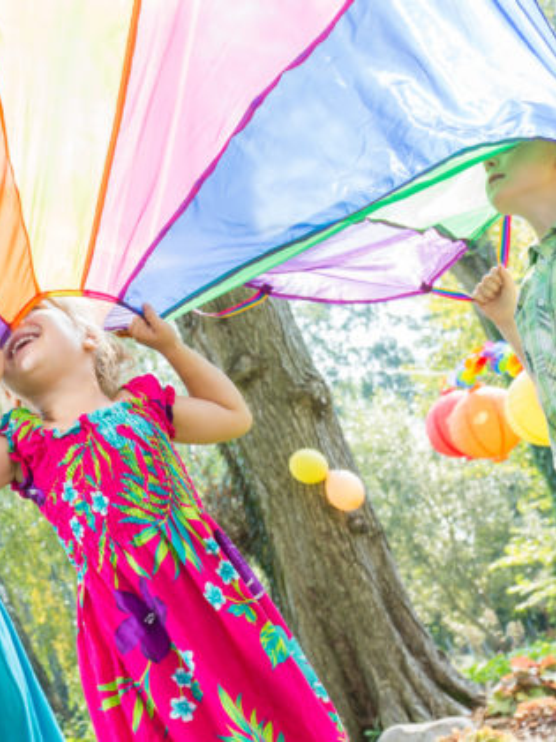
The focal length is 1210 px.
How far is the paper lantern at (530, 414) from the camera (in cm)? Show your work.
Edges: (520, 373), (543, 446)
True size: about 38.1 cm
Apparent size = sqrt((543 - 520)^2 + (446 - 373)^2) = 77 px
Depth = focal length * true size / apparent size = 1210 * 38.1 / 77 = 598.7 cm
